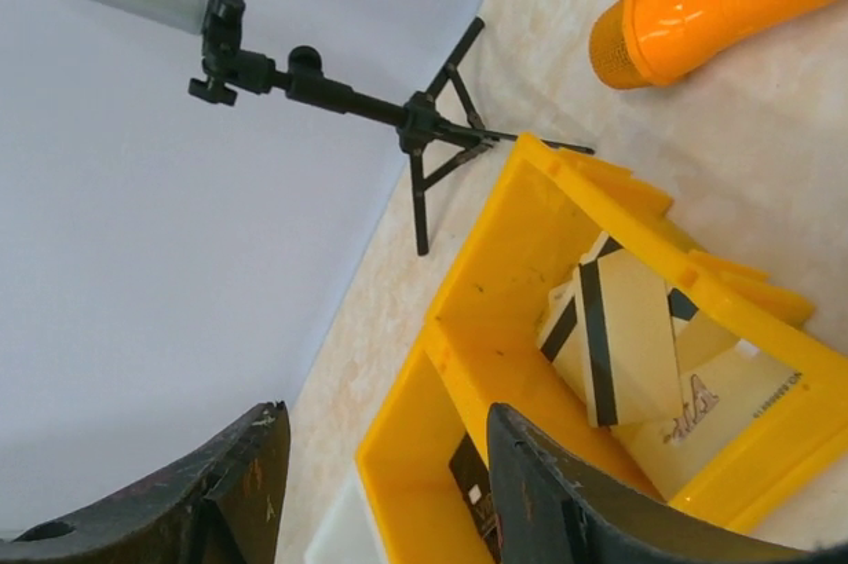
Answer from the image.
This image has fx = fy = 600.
Q: Camera distance of the yellow bin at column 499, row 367? Give it in cm. Use a full sentence.
A: The yellow bin sits 32.0 cm from the camera.
Q: Is it a move to the right to line the TCP up with the yellow bin?
A: yes
